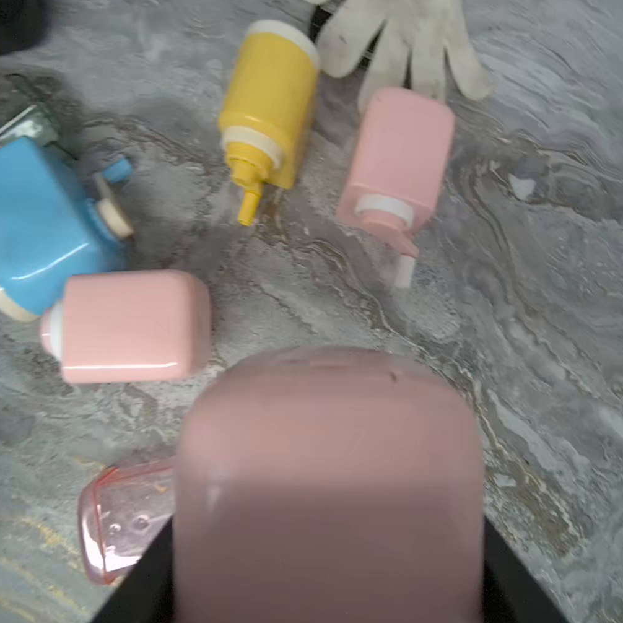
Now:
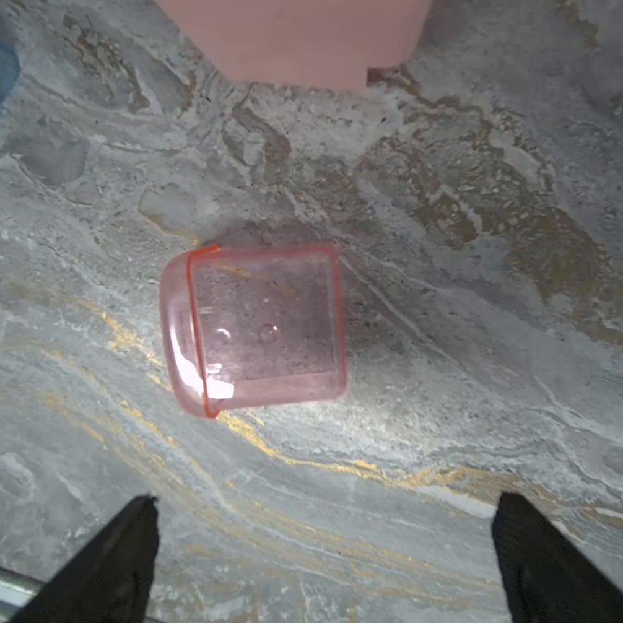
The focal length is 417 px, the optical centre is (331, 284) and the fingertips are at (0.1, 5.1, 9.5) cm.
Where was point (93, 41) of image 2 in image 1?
[41, 359]
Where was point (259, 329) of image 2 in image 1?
[138, 520]
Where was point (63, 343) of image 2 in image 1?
[9, 551]
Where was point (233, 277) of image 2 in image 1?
[125, 486]
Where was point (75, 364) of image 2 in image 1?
[16, 565]
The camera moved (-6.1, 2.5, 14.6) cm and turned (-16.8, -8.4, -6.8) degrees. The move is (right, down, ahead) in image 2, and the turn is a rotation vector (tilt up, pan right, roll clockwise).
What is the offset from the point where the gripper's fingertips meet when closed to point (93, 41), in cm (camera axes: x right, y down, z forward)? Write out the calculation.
In image 1: (41, 359)
Lens distortion: small, but non-square pixels can throw off triangulation
Estimated depth ~ 15.4 cm
Right of the camera ~ -8.8 cm
Down from the camera ~ -8.4 cm
From the fingertips = (right, down, depth) - fingertips = (-8.8, -8.4, 15.4) - (0.1, 5.1, 9.5) = (-8.9, -13.5, 5.9) cm
Between the fingers? no
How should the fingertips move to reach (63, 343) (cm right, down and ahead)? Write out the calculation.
In image 1: (9, 551)
Lens distortion: small
With the camera's turn undone = (9, 551) rotated by (16.8, 8.4, 6.8) degrees = (108, 360)
Disparity in x = 108 - 63 = 45 px
Pixels from centre = 108 - 331 = -223 px
Depth = (focal length * move right - pixels from centre * move ahead) / disparity = (417 * (-6.1) - (-223) * 14.6) / 45 = (-2543.7 - (-3255.8)) / 45 = 712.1 / 45 = 15.8 cm
Right of the camera ~ -10.2 cm
Down from the camera ~ 2.1 cm
From the fingertips = (right, down, depth) - fingertips = (-10.2, 2.1, 15.8) - (0.1, 5.1, 9.5) = (-10.3, -3.0, 6.3) cm
Between the fingers? no
